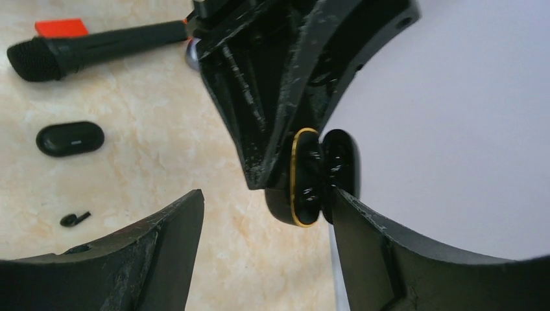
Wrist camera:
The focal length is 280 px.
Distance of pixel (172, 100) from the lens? 44.4cm.
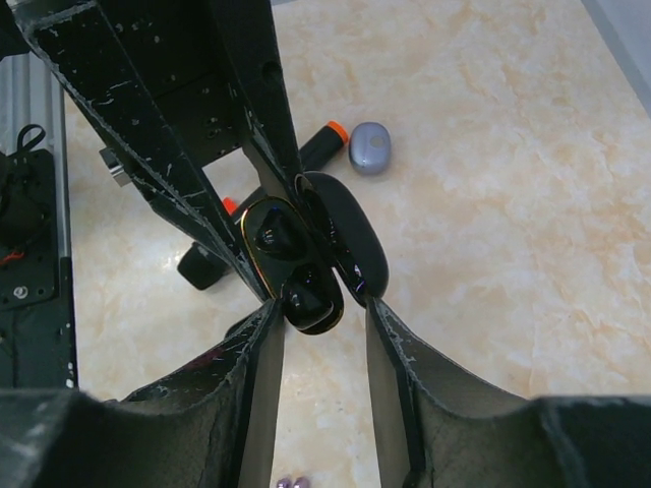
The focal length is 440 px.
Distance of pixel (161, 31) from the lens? 15.0cm.
